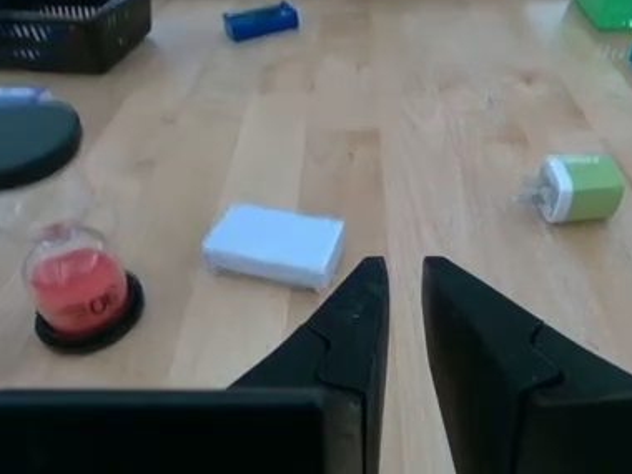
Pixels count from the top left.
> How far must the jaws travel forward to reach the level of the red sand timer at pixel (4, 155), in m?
Looks like 0.068m.
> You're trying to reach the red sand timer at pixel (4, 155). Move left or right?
Left, that's it.
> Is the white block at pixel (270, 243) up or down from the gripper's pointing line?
To aim directly at the white block at pixel (270, 243), the end effector must shift, in its own frame, down.
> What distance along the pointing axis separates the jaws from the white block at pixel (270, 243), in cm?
13.0cm more.
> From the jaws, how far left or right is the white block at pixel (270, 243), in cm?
Roughly 4.8cm left for the white block at pixel (270, 243).
